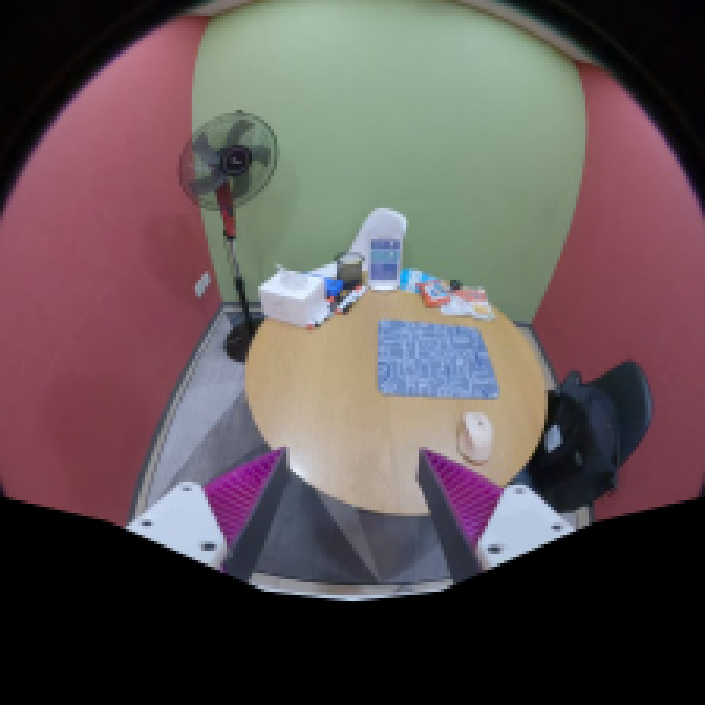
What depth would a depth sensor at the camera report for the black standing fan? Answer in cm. I'd say 83cm.
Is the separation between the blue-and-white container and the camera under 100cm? yes
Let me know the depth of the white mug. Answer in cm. I can't spot any white mug.
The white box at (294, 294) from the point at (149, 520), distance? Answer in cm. Around 66cm.
